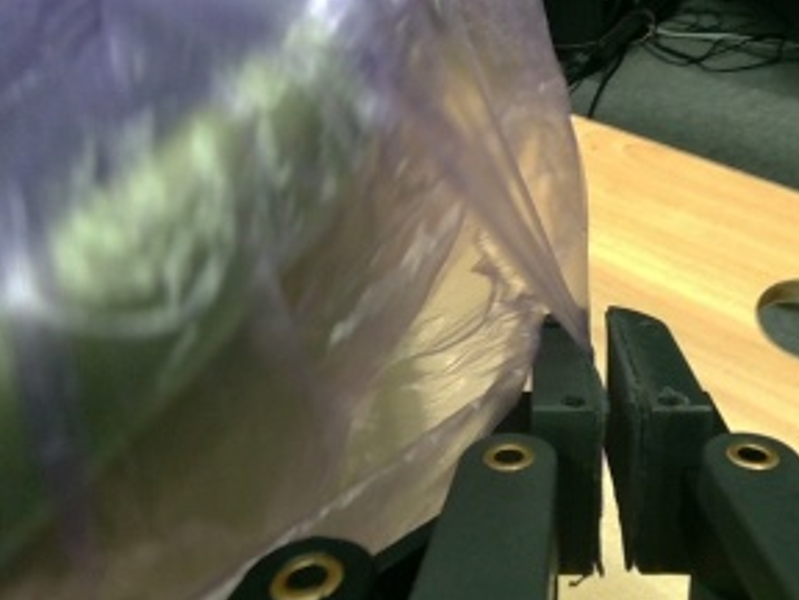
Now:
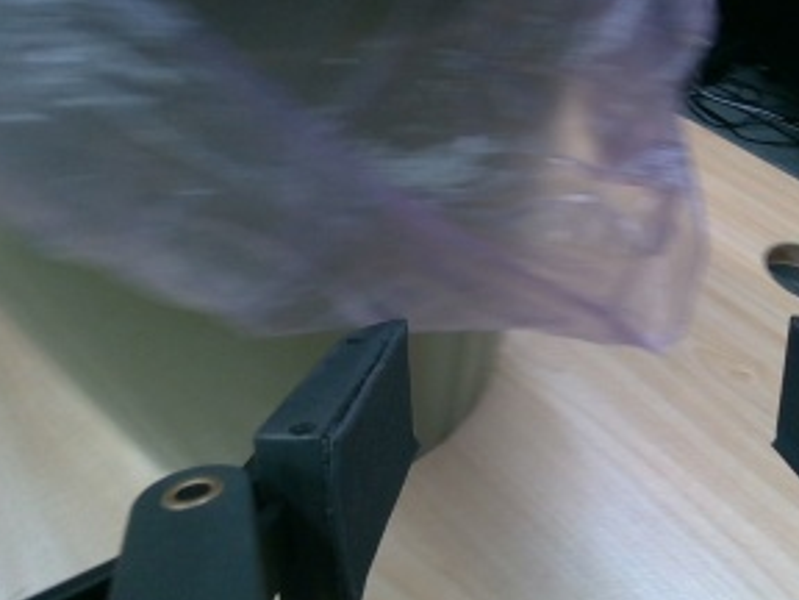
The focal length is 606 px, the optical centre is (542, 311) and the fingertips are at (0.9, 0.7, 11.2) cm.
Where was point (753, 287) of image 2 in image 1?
[748, 362]
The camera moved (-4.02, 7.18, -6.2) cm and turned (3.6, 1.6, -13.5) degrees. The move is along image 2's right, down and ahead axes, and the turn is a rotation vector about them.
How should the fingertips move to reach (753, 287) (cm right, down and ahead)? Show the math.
In image 1: (748, 362)
Lens distortion: small
Corrected for the turn = (748, 362) rotated by (-3.6, -1.6, 13.5) degrees = (709, 445)
Parallax in y = 445 - 287 = 158 px
Pixels from centre = 445 - 311 = 134 px
Depth = (focal length * move down - pixels from centre * move ahead) / parallax = (606 * 7.18 - 134 * (-6.2)) / 158 = (4351.08 - (-830.8)) / 158 = 5181.88 / 158 = 32.8 cm
Right of the camera = (x - centre x) * depth / focal length = (753 - 542) * 32.8 / 606 = 11.4 cm
Down from the camera = (y - centre y) * depth / focal length = (287 - 311) * 32.8 / 606 = -1.3 cm
From the fingertips = (right, down, depth) - fingertips = (11.4, -1.3, 32.8) - (0.9, 0.7, 11.2) = (10.5, -2.0, 21.6) cm
Between the fingers? no
